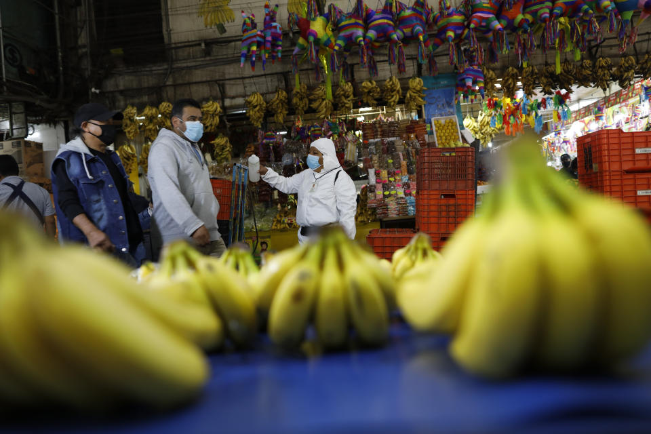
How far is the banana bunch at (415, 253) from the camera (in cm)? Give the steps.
Endpoints: (393, 276), (437, 251)
Physical size ≈ 16.9 cm
Size in the image = √((437 − 393)² + (276 − 251)²) = 51 px
Focal length ≈ 440 px
Distance = focal length × physical size / size in the image = 440 × 16.9 / 51 = 145.8 cm
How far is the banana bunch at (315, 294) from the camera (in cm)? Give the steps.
Endpoints: (254, 286), (394, 286)
Physical size ≈ 28.0 cm
Size in the image = 394 − 254 = 140 px
Distance = focal length × physical size / size in the image = 440 × 28.0 / 140 = 88.0 cm
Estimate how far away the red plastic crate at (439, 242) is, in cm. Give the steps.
Endpoints: (428, 234), (451, 234)
Physical size ≈ 24.9 cm
Size in the image = 451 − 428 = 23 px
Distance = focal length × physical size / size in the image = 440 × 24.9 / 23 = 476.3 cm
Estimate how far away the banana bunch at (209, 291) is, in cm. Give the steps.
Endpoints: (143, 268), (251, 340)
Physical size ≈ 27.2 cm
Size in the image = √((251 − 143)² + (340 − 268)²) = 130 px
Distance = focal length × physical size / size in the image = 440 × 27.2 / 130 = 92.1 cm
